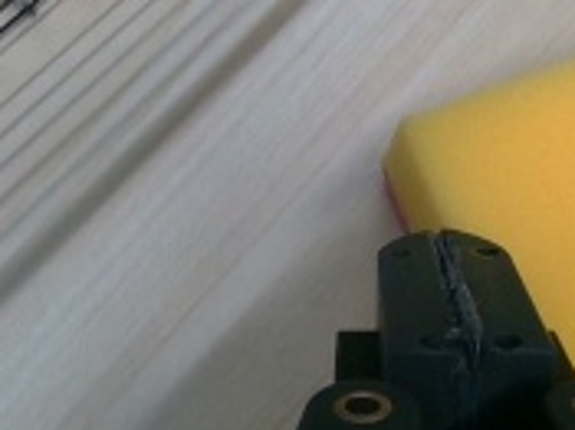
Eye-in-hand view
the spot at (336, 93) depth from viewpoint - 14.4 centimeters.
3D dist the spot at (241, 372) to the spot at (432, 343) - 5.8 centimeters.
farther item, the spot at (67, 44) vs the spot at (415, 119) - The spot at (67, 44).
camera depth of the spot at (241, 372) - 12.9 centimeters.
